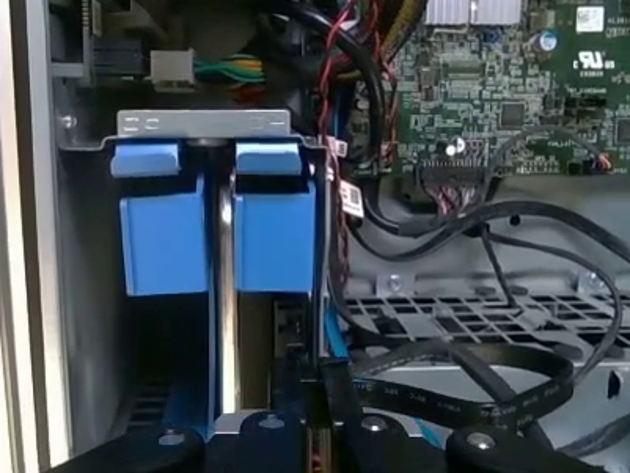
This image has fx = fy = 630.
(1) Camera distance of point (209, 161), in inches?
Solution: 6.6 in
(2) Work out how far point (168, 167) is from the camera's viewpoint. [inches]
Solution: 6.1 in
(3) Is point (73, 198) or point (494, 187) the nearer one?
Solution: point (73, 198)
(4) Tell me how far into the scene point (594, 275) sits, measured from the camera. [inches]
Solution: 13.2 in
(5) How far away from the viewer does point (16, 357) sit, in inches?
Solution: 12.4 in
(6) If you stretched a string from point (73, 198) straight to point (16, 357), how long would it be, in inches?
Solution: 7.7 in
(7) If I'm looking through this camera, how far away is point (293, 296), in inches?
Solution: 6.9 in
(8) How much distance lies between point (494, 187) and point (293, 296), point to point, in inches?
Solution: 7.0 in
